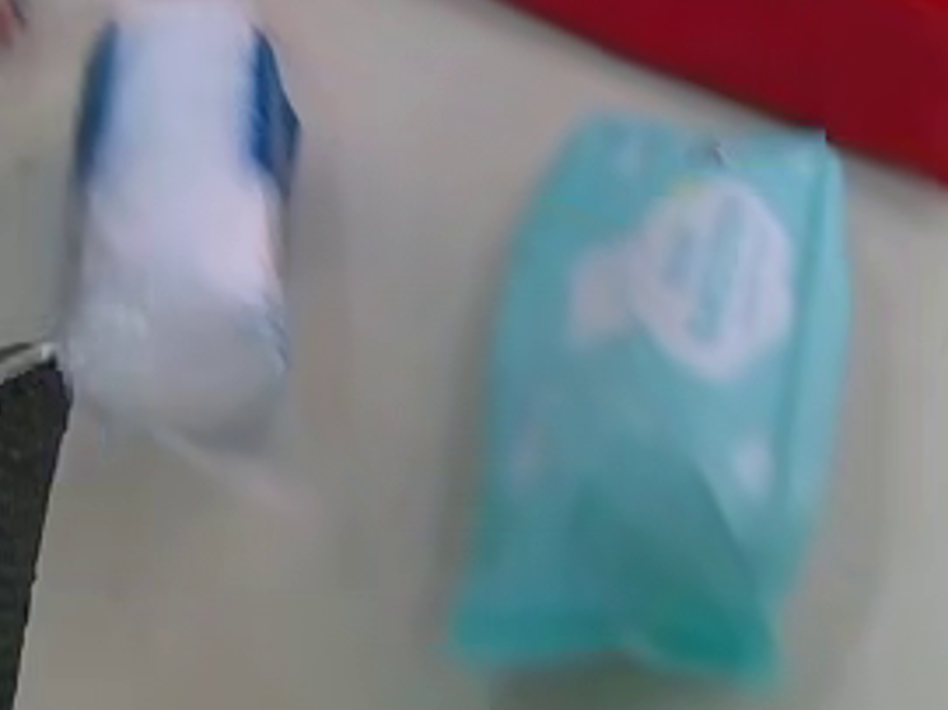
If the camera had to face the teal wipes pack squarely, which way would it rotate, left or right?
Right
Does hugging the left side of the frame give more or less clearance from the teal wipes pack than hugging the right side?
More
